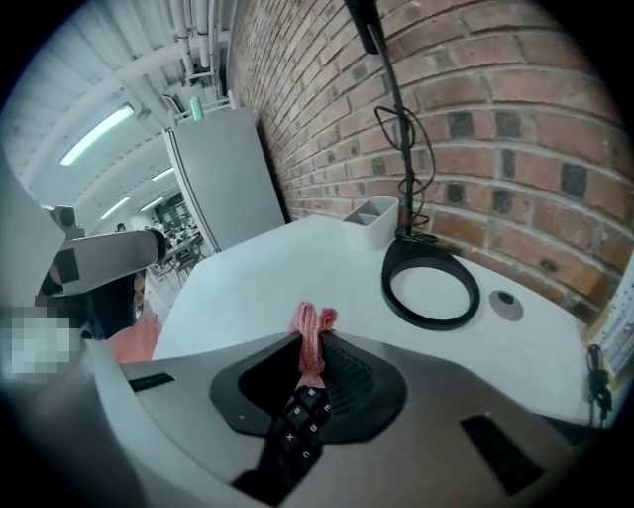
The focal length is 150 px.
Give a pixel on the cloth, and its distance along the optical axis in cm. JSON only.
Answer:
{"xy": [312, 341], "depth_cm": 9.7}

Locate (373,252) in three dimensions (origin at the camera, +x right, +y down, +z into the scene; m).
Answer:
(0.125, -0.012, 0.307)

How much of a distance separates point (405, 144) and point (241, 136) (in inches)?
37.97

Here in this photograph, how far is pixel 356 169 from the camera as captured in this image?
0.38 m

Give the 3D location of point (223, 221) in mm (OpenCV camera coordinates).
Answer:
(-574, -226, 836)

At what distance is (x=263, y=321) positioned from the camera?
21.5cm

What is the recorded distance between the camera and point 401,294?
197 millimetres

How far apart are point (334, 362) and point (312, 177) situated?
0.66m

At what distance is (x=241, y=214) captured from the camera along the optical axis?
0.88m

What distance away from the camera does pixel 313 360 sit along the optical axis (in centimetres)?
9.4

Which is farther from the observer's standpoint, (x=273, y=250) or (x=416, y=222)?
(x=273, y=250)

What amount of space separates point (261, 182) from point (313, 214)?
45.1 centimetres

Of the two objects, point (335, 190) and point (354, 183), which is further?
point (335, 190)

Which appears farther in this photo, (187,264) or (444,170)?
(187,264)

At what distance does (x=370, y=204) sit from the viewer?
0.37m

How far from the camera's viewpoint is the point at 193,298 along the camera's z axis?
321mm

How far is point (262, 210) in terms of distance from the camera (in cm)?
93.7

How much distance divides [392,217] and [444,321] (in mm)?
242
